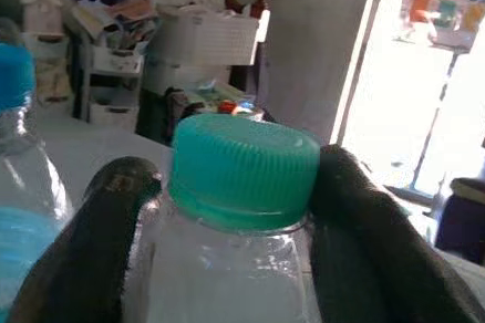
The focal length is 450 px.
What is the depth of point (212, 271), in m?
0.093
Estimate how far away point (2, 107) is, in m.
0.139
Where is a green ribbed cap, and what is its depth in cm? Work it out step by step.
Position in the image: (244, 175)
Endpoints: (173, 161), (312, 187)
Size in pixels = sqrt((312 - 173)^2 + (187 - 161)^2) = 141 px
True size: about 2.8 cm
Depth = focal length * true size / size in pixels = 450 * 2.8 / 141 = 8.9 cm
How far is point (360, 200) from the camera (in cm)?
7.6
